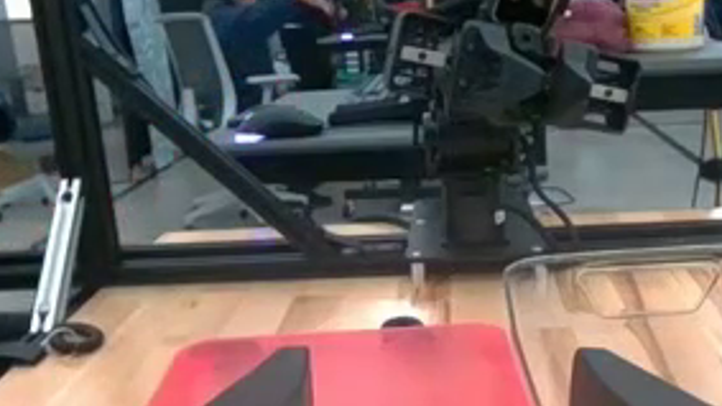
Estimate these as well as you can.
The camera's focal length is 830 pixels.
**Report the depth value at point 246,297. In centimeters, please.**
About 73.3cm

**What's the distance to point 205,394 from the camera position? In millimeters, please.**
About 465mm

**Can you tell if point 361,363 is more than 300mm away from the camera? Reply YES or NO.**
YES

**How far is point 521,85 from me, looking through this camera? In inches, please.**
About 21.0in

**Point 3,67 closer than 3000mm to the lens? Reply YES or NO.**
NO

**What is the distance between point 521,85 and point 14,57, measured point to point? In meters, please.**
About 4.711m

